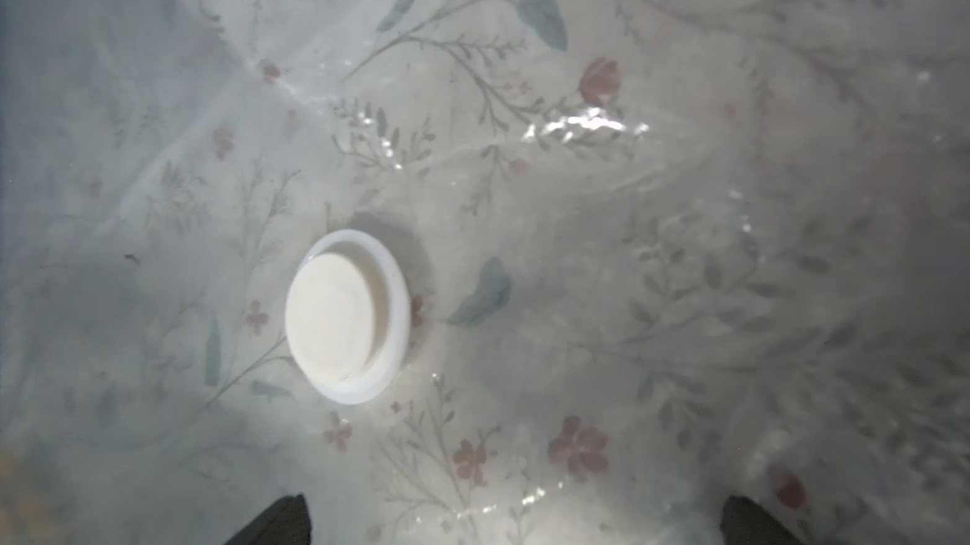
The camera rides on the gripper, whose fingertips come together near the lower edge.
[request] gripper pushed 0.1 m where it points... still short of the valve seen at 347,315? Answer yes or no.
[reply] No
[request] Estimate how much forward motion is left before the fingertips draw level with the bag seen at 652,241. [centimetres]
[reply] 4.1 cm
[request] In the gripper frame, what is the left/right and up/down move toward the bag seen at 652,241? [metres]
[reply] 0.033 m to the right; 0.048 m up
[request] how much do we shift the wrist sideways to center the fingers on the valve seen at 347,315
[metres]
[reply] 0.063 m to the left
